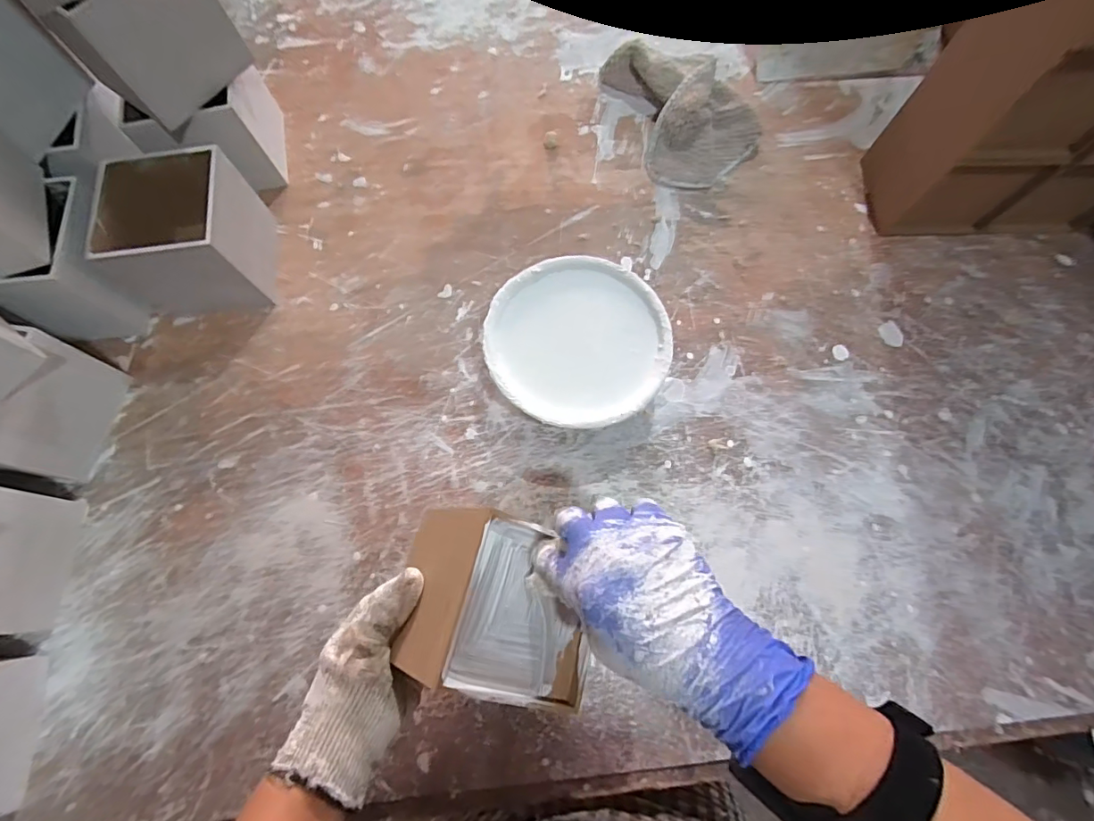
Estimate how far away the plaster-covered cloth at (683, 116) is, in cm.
61.4
